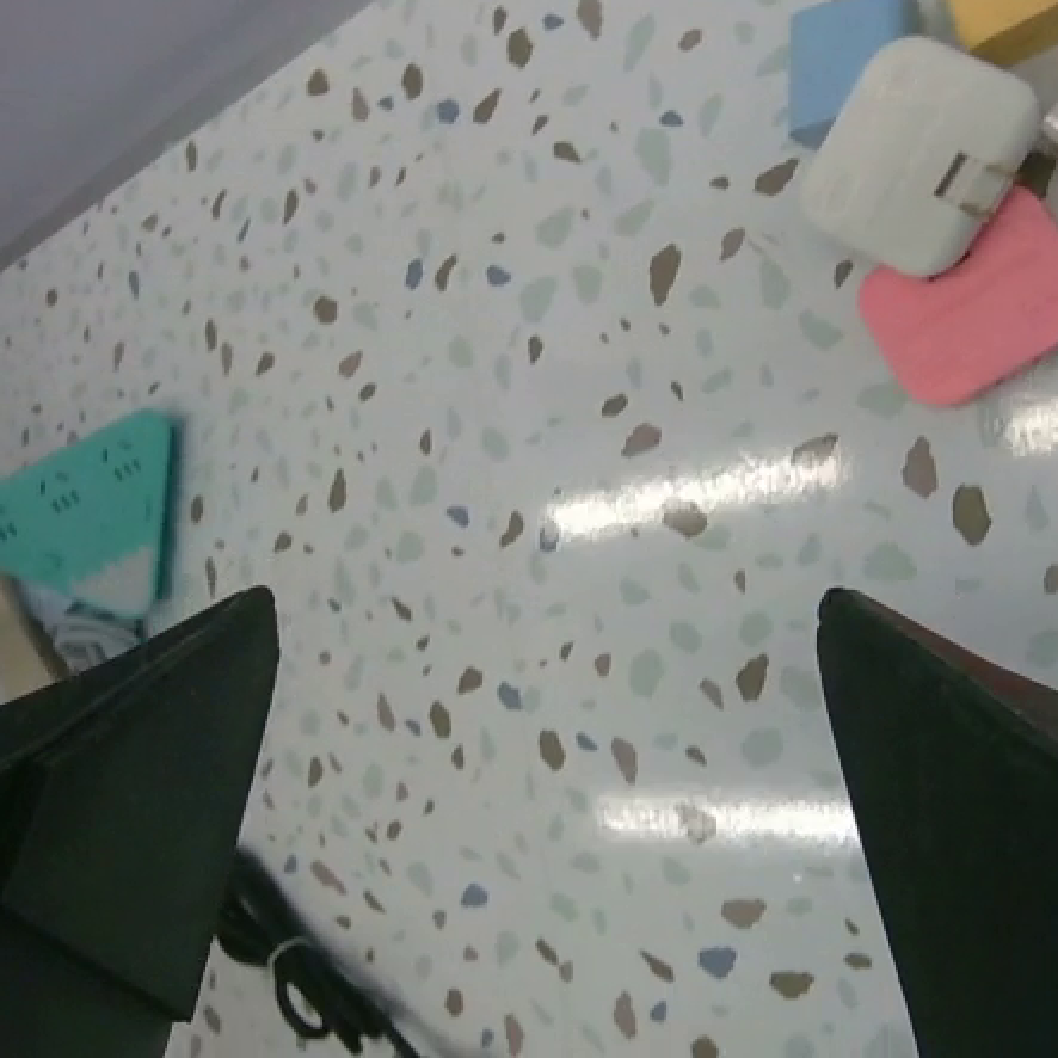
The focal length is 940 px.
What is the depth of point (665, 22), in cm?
39.0
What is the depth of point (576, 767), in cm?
42.7
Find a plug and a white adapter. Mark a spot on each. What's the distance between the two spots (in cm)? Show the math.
Plug: at (839, 32), depth ~ 31.9 cm
White adapter: at (935, 127), depth ~ 29.0 cm
Offset across the image ~ 4.9 cm
Depth offset = 31.9 - 29.0 = 2.9 cm
Distance = sqrt(offset across the image**2 + depth offset**2) = sqrt(4.9**2 + 2.9**2) = 5.7 cm
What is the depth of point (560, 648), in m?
0.431
